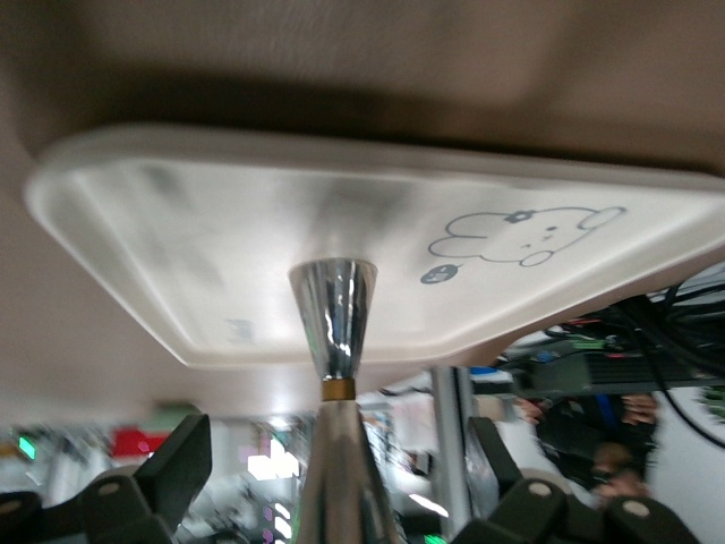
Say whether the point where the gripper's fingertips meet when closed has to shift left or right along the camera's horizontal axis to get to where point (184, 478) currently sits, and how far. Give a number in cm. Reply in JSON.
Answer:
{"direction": "left", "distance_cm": 4.4}

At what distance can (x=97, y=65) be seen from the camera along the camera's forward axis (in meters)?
0.085

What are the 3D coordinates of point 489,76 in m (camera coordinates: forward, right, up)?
(0.095, 0.027, 0.044)

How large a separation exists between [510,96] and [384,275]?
0.392 ft

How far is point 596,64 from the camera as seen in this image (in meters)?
0.094

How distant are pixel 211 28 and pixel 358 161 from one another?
0.046m

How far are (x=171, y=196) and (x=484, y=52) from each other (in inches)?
3.62

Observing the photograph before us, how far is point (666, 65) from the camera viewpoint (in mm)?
96

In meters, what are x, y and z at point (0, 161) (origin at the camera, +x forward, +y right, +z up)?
(0.110, -0.092, 0.029)

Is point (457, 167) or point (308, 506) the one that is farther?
point (308, 506)

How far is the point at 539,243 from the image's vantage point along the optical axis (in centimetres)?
18.6

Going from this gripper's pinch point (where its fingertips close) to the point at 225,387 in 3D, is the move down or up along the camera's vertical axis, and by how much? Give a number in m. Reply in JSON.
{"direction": "down", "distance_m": 0.088}

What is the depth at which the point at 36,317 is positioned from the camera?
0.780ft

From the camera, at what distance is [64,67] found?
0.278ft

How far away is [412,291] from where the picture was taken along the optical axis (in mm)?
240

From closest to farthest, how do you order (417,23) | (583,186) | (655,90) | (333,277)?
(417,23), (655,90), (583,186), (333,277)

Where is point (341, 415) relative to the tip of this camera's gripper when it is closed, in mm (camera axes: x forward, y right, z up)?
(5, 1, 9)

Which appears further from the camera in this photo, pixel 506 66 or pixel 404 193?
pixel 404 193

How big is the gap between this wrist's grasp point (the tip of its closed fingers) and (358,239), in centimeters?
7.7

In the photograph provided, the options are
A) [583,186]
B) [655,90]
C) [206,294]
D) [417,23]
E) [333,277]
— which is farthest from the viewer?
[206,294]

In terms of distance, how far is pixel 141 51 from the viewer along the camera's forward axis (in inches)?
3.26

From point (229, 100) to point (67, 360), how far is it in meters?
0.352

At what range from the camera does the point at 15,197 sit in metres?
0.125

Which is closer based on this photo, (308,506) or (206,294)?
(308,506)

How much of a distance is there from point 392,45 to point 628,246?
161 millimetres

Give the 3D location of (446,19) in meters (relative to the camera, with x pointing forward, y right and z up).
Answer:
(0.081, 0.015, 0.048)

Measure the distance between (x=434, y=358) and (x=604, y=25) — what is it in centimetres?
38.2
